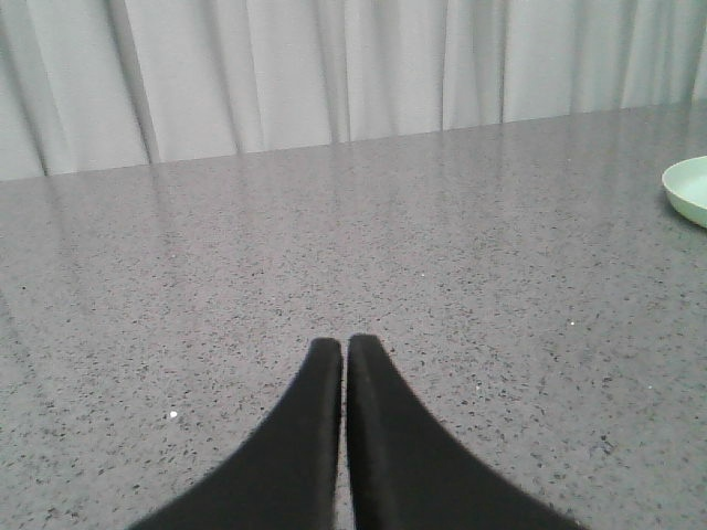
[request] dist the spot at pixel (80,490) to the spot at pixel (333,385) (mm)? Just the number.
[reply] 192
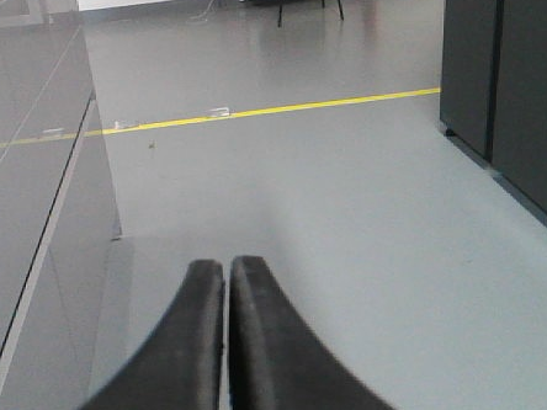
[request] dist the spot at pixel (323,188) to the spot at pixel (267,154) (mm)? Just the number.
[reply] 361
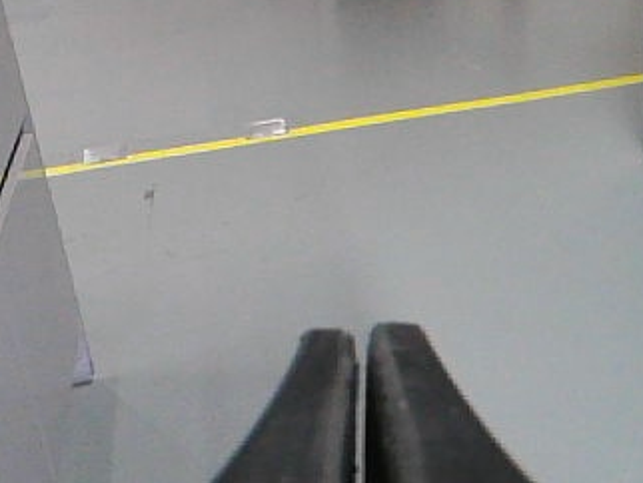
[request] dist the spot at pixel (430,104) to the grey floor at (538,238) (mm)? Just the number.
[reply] 795
